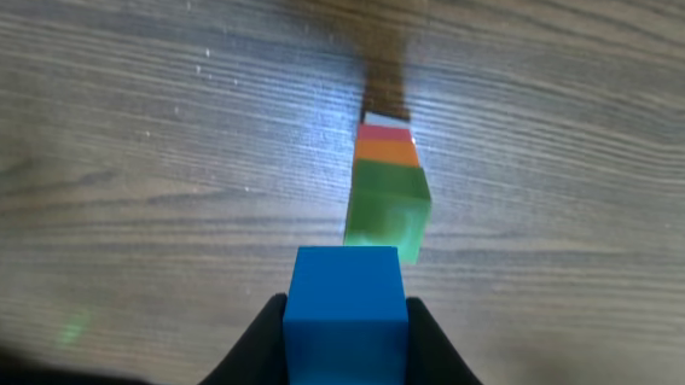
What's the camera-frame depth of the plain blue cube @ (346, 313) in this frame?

0.079 metres

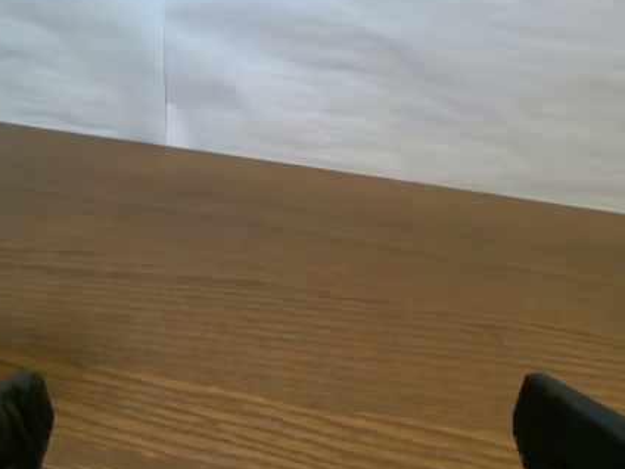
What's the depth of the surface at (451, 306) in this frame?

0.421 metres

